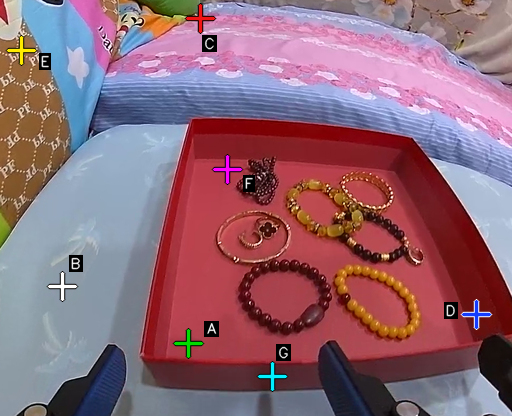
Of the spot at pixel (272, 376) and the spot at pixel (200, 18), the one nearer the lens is the spot at pixel (272, 376).
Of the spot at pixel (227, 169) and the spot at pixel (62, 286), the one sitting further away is the spot at pixel (227, 169).
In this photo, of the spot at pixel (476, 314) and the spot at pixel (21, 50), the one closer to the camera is the spot at pixel (476, 314).
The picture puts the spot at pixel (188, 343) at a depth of 185 mm.
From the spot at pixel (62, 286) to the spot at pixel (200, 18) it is 856 mm.
